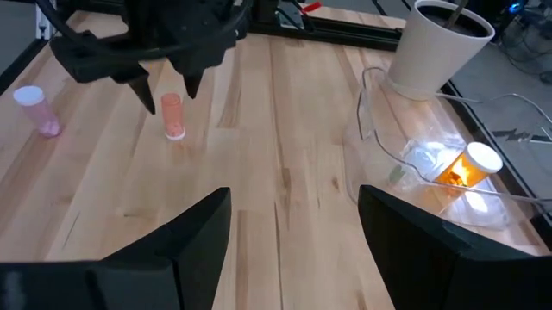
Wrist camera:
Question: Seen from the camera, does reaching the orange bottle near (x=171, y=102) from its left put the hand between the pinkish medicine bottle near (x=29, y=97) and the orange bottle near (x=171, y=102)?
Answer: Yes

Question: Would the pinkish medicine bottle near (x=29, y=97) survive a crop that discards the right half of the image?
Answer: Yes

